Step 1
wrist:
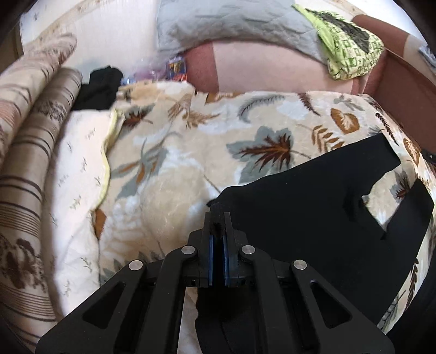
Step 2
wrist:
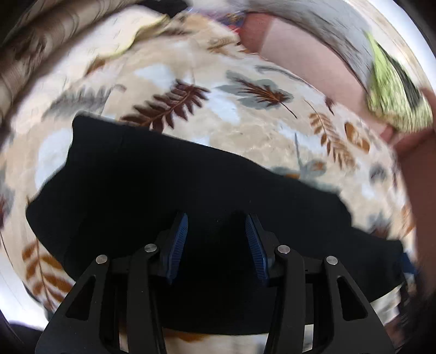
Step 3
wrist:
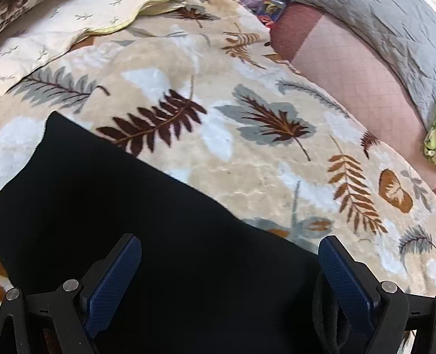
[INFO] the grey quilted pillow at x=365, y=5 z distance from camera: 36.6 cm
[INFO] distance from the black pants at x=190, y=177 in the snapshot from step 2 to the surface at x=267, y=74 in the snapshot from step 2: 34.0 cm
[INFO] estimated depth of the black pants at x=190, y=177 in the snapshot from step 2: 12.7 cm
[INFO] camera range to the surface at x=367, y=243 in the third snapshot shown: 26.8 cm
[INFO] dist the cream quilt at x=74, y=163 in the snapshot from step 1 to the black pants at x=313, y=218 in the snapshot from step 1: 38.4 cm
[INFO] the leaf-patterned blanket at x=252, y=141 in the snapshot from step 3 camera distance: 28.1 cm
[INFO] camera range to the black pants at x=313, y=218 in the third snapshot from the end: 18.3 cm
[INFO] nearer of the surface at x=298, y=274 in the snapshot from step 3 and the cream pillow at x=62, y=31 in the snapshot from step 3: the surface at x=298, y=274 in the snapshot from step 3
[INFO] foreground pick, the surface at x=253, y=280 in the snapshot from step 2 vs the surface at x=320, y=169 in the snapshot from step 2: the surface at x=253, y=280 in the snapshot from step 2
